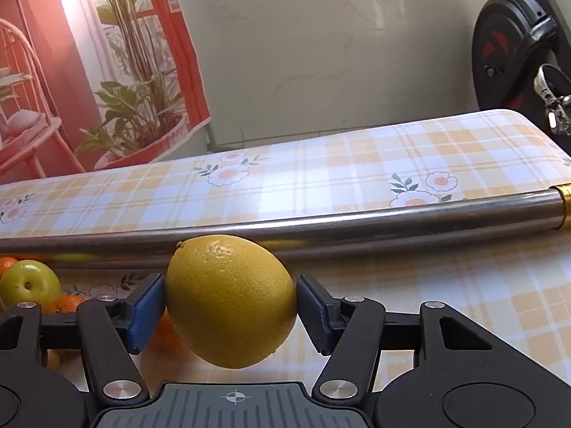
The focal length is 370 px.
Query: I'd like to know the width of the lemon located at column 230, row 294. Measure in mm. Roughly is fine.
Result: 47mm
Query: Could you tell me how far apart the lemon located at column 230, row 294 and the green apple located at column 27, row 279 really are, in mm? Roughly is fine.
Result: 174mm
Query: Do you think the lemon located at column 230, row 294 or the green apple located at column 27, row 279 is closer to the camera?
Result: the lemon
